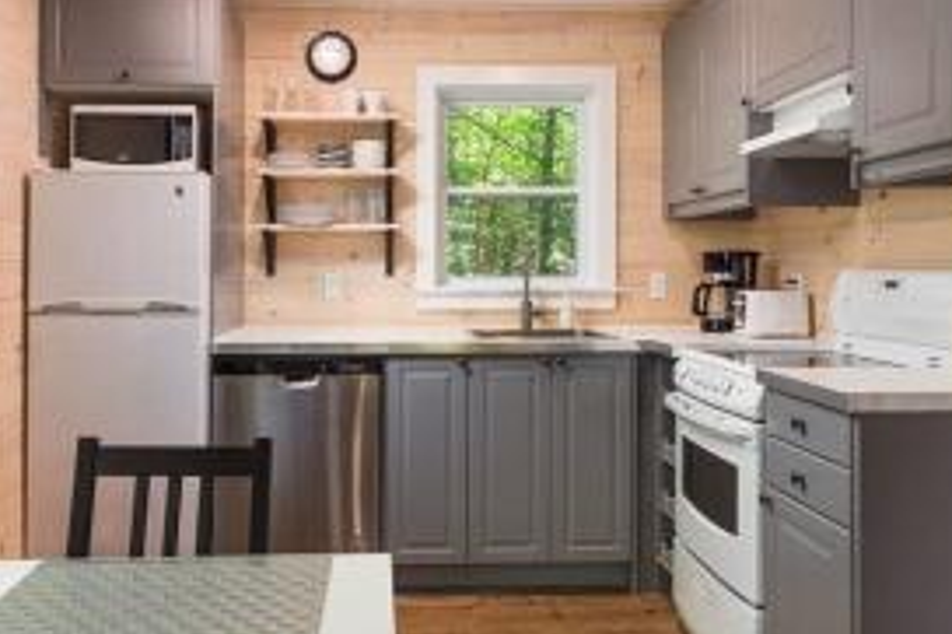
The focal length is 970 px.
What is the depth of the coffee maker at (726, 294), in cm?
394.5
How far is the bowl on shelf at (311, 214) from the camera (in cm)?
416.8
